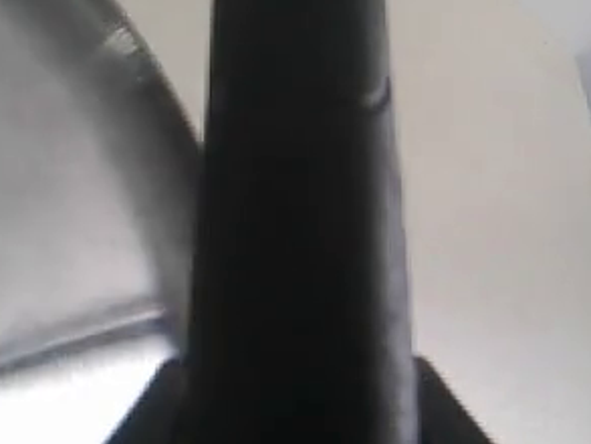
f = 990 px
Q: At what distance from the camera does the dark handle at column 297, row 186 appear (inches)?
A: approx. 3.6 inches
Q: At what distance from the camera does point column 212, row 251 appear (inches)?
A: approx. 3.6 inches
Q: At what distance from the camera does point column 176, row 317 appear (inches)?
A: approx. 10.7 inches
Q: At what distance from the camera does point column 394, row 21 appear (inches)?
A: approx. 20.6 inches
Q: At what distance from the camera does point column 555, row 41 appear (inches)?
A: approx. 33.8 inches
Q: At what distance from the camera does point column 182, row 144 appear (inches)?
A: approx. 11.1 inches
